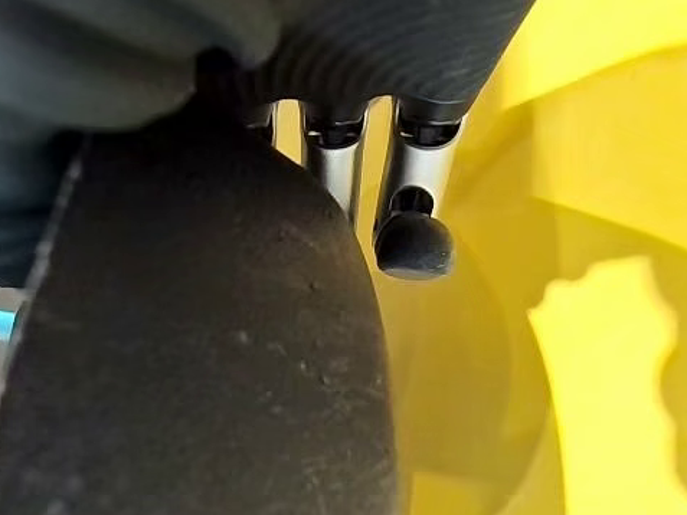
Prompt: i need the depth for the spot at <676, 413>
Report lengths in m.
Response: 0.14 meters

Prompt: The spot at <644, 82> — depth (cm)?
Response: 17 centimeters

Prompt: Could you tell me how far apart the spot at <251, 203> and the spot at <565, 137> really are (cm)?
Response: 15 centimeters

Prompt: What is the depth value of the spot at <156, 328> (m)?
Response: 0.05 meters

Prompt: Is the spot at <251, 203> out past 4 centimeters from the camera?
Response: yes

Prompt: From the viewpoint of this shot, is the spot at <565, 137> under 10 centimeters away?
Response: no

